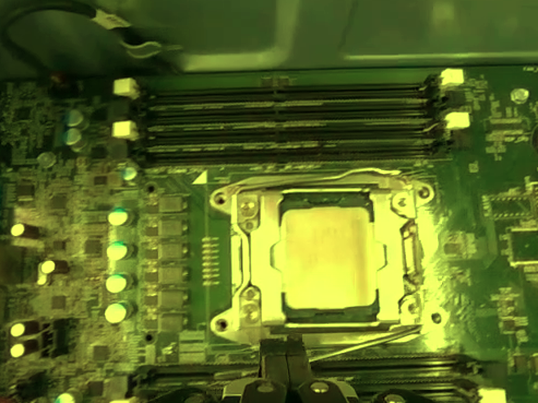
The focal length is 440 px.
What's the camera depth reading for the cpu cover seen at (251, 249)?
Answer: 19.1 centimeters
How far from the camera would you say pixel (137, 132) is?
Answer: 18.8 centimeters
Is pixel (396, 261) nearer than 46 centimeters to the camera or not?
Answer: yes
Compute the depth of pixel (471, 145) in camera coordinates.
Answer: 19.0 centimeters
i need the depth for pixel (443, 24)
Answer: 18.0 centimeters
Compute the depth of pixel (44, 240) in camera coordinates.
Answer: 19.3 centimeters
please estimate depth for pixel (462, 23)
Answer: 18.0 centimeters
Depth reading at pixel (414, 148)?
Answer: 20.1 centimeters
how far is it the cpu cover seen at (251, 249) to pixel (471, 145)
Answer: 10.6 centimeters
